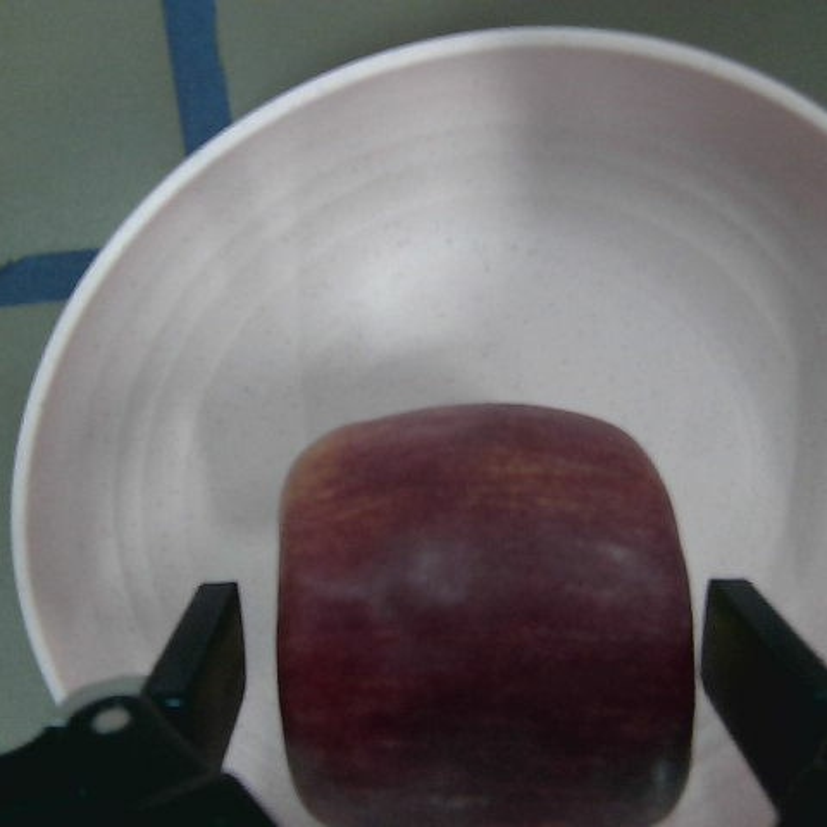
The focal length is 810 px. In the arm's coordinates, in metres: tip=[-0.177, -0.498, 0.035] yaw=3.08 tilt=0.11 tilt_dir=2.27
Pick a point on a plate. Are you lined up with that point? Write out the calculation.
Plate: at (609, 224)
Going straight down, the gripper lands at: (471, 606)
Gap right in the image ≈ 0.031 m
Gap up in the image ≈ 0.071 m
Image right, in the arm's axes = (cos(yaw), sin(yaw)) = (cos(3.08), sin(3.08)) = (-0.998, 0.062)
Image up, in the arm's axes = (-sin(yaw), cos(yaw)) = (-0.062, -0.998)
Move = gap right × image right + gap up × image up = 0.031 × (-0.998, 0.062) + 0.071 × (-0.062, -0.998) = (-0.035, -0.069) m
New position = tip + move = (-0.177, -0.498) + (-0.035, -0.069) = (-0.212, -0.567) m
Length of the move = √((-0.035)² + (-0.069)²) = 0.077 m
Lined up (within 0.02 m)? 0.077 ≥ 0.02, so no
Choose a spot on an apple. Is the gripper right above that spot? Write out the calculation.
Apple: at (486, 638)
Going straight down, the gripper lands at: (471, 606)
Gap right in the image ≈ -0.003 m
Gap up in the image ≈ 0.021 m (measured in the arm's xy plane; from this camera angle, the point appears below the landing spot)
Image right, in the arm's axes = (cos(yaw), sin(yaw)) = (cos(3.08), sin(3.08)) = (-0.998, 0.062)
Image up, in the arm's axes = (-sin(yaw), cos(yaw)) = (-0.062, -0.998)
Move = gap right × image right + gap up × image up = -0.003 × (-0.998, 0.062) + 0.021 × (-0.062, -0.998) = (0.002, -0.021) m
New position = tip + move = (-0.177, -0.498) + (0.002, -0.021) = (-0.175, -0.519) m
Length of the move = √(0.002² + (-0.021)²) = 0.021 m
Lined up (within 0.02 m)? 0.021 ≥ 0.02, so no
